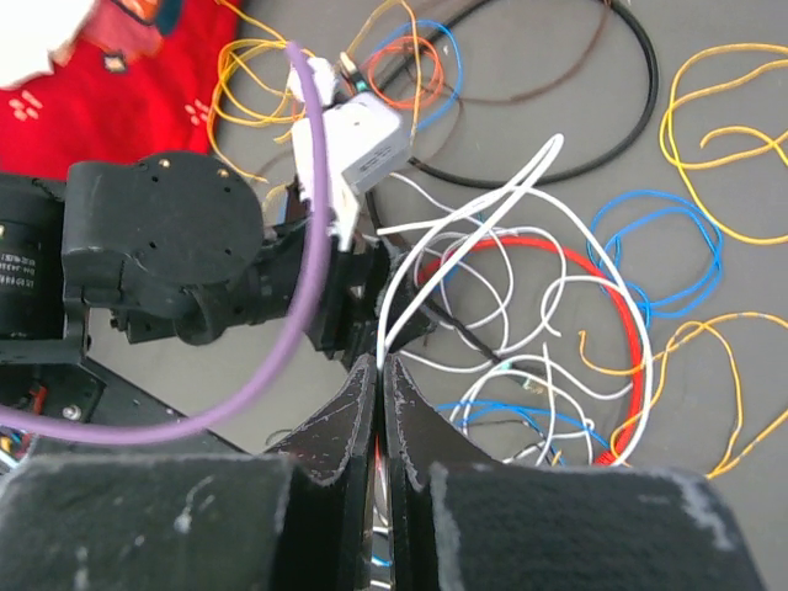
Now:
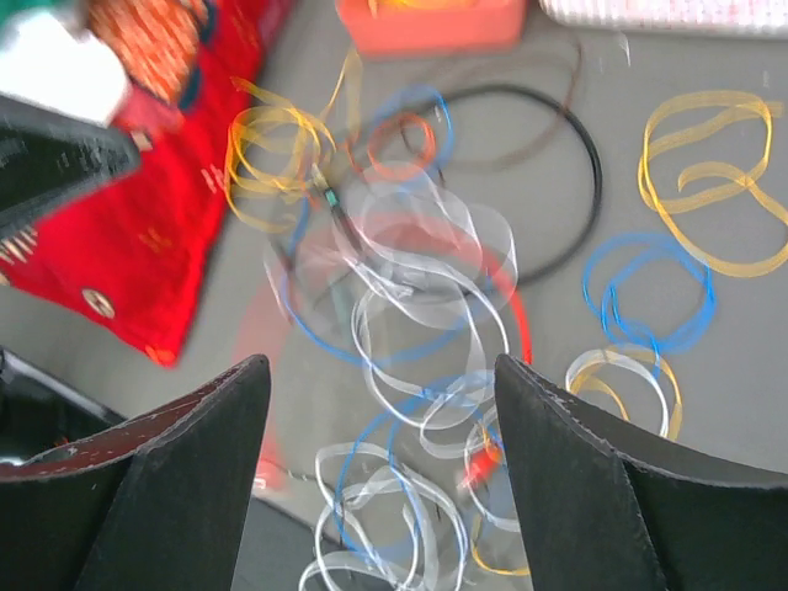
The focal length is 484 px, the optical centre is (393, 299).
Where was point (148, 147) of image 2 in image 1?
[121, 69]
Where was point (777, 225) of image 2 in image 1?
out of view
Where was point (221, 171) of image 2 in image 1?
[206, 108]
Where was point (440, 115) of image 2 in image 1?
[447, 48]
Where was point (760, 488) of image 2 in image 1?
on the gripper
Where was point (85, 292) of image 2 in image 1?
hidden
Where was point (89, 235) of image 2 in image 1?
[58, 170]
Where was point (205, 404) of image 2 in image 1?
on the gripper
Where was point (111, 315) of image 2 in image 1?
hidden
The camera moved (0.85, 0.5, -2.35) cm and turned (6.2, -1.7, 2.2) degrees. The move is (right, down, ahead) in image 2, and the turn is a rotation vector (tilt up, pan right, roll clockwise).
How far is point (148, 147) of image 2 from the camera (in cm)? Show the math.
Match in image 1: (121, 69)
Lens distortion: small
Without the rotation = (121, 69) rotated by (-6.2, 1.7, -2.2) degrees = (143, 143)
Parallax in x = 143 - 148 = -5 px, too small to triangulate
Depth by eye ≈ 48.5 cm
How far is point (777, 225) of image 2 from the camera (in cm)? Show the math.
Match in image 1: out of view, so can't triangulate
Depth by eye ≈ 35.6 cm
